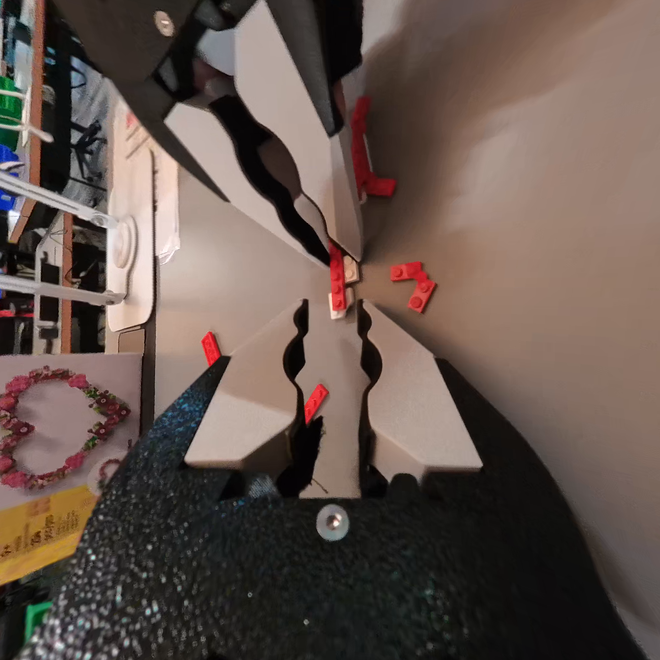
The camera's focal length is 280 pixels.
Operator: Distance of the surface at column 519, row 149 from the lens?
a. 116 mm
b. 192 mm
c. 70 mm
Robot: a
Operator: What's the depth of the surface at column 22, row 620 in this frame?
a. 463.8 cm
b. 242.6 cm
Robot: b
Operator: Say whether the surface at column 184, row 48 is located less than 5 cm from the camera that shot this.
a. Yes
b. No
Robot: b
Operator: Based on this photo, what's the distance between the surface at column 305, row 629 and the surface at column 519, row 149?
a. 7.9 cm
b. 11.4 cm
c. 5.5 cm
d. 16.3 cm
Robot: d
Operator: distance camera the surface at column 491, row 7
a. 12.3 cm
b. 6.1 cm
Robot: a
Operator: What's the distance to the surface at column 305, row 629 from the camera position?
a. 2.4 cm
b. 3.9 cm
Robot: b
